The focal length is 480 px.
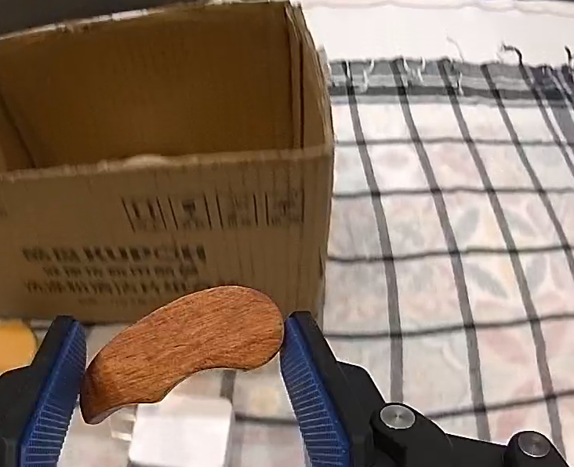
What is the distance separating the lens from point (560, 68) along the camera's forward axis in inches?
19.76

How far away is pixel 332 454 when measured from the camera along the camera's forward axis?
0.278 feet

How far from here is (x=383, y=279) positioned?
331 millimetres

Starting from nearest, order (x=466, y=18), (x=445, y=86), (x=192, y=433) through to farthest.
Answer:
1. (x=192, y=433)
2. (x=445, y=86)
3. (x=466, y=18)

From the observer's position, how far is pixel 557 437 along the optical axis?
0.26 metres

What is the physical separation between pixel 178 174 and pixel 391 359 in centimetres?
18.2

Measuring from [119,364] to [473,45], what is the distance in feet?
1.83

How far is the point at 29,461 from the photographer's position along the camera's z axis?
0.07 meters

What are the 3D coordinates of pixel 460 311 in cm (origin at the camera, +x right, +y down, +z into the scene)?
(12.1, 5.4, 31.5)

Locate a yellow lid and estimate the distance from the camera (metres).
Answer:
(7, 345), 0.255 metres

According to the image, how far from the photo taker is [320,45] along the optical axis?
20.58 inches

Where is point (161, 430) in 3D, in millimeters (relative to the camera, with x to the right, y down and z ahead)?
(-65, 110, 245)

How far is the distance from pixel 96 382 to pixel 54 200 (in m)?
0.12

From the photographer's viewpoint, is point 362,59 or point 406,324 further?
point 362,59

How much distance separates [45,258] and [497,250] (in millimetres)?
311

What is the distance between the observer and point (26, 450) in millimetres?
68

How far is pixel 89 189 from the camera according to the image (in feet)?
0.65

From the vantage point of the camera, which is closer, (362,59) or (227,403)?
(227,403)
